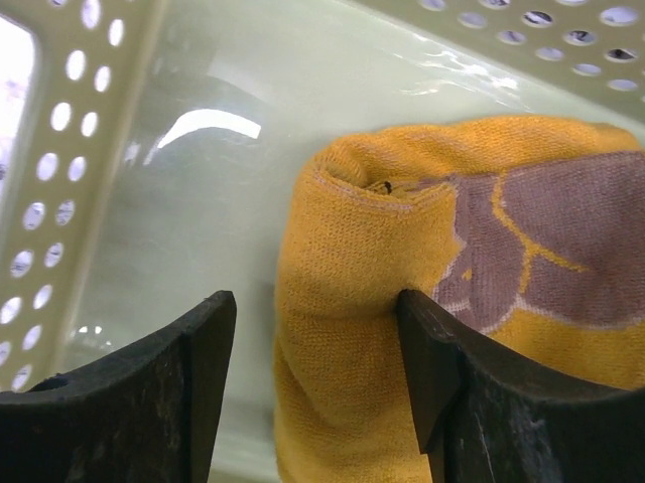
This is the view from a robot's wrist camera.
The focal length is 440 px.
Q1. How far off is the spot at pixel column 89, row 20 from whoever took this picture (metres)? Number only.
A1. 0.125

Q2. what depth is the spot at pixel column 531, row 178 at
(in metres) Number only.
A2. 0.144

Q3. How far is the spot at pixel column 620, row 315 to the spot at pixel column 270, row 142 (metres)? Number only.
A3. 0.131

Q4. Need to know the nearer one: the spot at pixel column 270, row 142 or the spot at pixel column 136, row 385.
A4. spot at pixel column 136, row 385

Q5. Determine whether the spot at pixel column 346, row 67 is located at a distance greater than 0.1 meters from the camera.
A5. yes

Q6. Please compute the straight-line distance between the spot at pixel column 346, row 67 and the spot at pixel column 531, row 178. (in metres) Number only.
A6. 0.078

